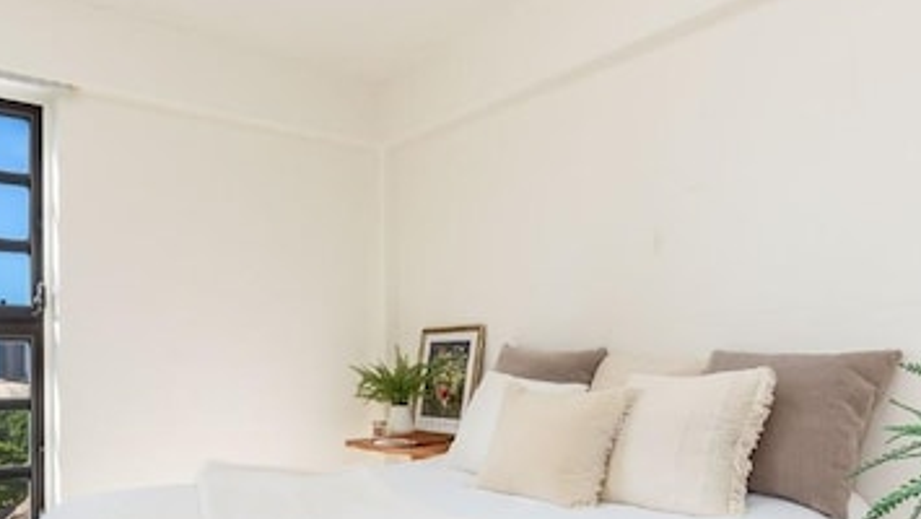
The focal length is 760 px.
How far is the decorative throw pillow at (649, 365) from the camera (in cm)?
254.1
